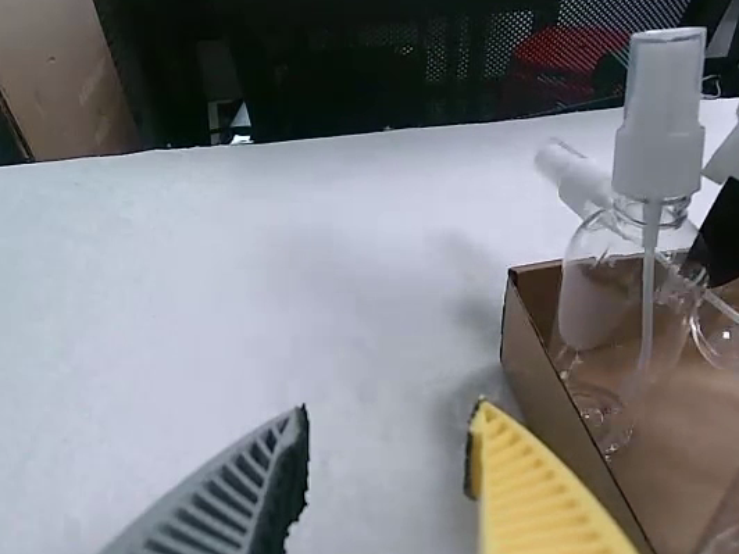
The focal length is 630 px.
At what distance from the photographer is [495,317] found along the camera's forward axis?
31.2cm

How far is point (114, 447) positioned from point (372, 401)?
0.112 meters

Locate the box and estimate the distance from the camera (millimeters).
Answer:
(536,361), 234 millimeters

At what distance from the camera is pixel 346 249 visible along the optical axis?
0.367m

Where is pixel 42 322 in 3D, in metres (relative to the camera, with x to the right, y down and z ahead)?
(-0.175, 0.025, 0.333)

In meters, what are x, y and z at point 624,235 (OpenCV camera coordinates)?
(0.076, -0.012, 0.190)

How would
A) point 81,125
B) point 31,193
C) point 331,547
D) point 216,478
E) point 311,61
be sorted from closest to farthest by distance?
point 216,478, point 331,547, point 31,193, point 311,61, point 81,125

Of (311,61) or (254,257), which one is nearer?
(254,257)

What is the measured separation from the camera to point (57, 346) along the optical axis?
1.041 feet

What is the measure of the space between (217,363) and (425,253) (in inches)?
5.20

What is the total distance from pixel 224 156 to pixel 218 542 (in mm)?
415

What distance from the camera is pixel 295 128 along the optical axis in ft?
2.390

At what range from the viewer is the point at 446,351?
0.969 ft

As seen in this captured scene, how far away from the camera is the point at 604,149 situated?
43.2cm

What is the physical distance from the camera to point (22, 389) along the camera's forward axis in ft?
0.968

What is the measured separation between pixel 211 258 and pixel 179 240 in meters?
0.032

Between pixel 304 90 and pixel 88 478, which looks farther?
pixel 304 90

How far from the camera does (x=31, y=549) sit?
0.754 ft
